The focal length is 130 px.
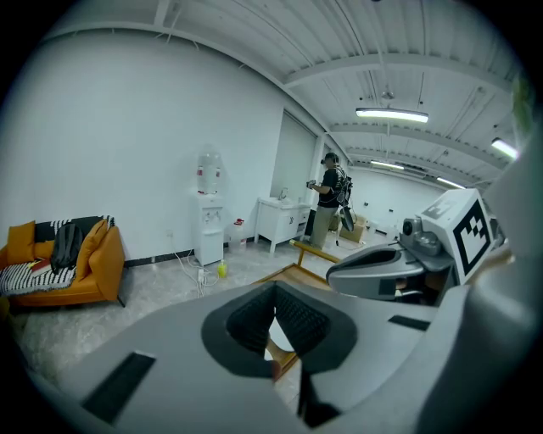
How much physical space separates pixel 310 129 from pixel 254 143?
1.839 m

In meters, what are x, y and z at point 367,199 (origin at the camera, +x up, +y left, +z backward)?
(0.743, -3.999, -4.507)

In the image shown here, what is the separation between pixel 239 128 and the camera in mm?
1486

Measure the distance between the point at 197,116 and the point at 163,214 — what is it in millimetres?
1165

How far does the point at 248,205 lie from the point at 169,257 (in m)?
1.320

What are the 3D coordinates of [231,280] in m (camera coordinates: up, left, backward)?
(-0.694, 0.436, -1.297)

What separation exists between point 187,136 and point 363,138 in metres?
4.215

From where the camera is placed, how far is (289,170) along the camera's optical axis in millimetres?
2572

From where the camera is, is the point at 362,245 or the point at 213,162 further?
the point at 362,245

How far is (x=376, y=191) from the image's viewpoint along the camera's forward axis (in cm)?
426.7

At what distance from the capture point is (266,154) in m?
1.941

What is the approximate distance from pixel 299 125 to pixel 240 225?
2441mm

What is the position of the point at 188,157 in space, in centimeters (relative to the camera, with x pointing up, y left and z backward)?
(66.9, 90.5, -119.6)

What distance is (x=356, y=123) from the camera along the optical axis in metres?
2.339

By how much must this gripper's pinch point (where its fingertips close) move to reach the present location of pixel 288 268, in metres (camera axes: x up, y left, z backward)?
(-0.219, -0.085, -0.544)

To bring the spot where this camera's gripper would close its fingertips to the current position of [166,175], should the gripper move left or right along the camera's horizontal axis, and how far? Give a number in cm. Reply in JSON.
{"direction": "left", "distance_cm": 110.4}

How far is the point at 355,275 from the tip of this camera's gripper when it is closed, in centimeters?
7.9

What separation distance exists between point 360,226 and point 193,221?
11.901 ft

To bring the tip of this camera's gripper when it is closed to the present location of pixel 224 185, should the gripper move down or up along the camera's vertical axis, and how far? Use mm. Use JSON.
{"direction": "up", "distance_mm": 481}

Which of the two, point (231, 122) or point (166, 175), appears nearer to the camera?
point (166, 175)

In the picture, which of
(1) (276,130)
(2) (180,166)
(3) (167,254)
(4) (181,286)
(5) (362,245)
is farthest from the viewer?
(5) (362,245)

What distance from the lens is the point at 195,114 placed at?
1066mm

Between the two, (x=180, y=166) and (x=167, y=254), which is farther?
(x=167, y=254)

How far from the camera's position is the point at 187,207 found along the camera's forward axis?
135.6 cm

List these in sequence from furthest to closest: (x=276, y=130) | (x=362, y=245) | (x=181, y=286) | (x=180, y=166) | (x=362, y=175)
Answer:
(x=362, y=175), (x=362, y=245), (x=276, y=130), (x=180, y=166), (x=181, y=286)

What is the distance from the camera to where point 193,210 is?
134.2 centimetres

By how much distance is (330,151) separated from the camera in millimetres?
3707
